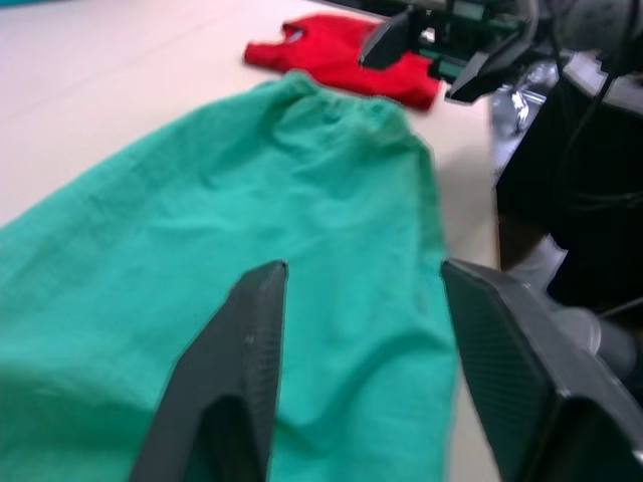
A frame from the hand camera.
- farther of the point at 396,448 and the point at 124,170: point at 124,170
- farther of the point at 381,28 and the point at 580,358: point at 381,28
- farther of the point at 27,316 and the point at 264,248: point at 264,248
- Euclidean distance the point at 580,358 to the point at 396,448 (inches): 4
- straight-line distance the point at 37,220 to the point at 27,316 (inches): 2
